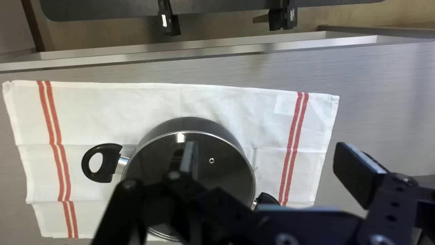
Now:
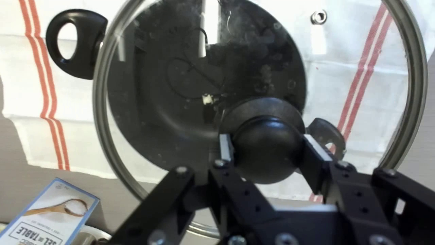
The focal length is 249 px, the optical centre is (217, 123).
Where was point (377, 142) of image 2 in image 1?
[309, 194]
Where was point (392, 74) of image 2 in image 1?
[309, 152]
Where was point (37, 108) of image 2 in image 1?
[55, 194]
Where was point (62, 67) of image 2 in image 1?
[90, 178]
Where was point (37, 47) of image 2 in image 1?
[57, 150]
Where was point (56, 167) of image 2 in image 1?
[66, 236]
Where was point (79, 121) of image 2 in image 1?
[88, 200]
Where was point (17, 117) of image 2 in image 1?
[37, 202]
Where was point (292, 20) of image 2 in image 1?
[240, 125]
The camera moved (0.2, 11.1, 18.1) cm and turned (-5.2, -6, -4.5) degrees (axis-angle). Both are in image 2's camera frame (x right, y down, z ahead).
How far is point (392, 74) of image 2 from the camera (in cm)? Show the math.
Match in image 1: (309, 152)
Lens distortion: small
Without the rotation = (309, 152) rotated by (5.2, 6, 4.5) degrees = (337, 138)
Parallax in y = 138 - 74 = 64 px
Pixels from centre = 138 - 123 = 15 px
Depth = (focal length * move down - pixels from centre * move ahead) / parallax = (249 * 11.1 - 15 * 18.1) / 64 = (2763.9 - 271.5) / 64 = 2492.4 / 64 = 38.9 cm
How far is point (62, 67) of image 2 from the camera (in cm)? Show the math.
Match in image 1: (90, 178)
Lens distortion: small
Without the rotation = (90, 178) rotated by (5.2, 6, 4.5) degrees = (120, 144)
Parallax in y = 144 - 67 = 77 px
Pixels from centre = 144 - 123 = 21 px
Depth = (focal length * move down - pixels from centre * move ahead) / parallax = (249 * 11.1 - 21 * 18.1) / 77 = (2763.9 - 380.1) / 77 = 2383.8 / 77 = 31.0 cm
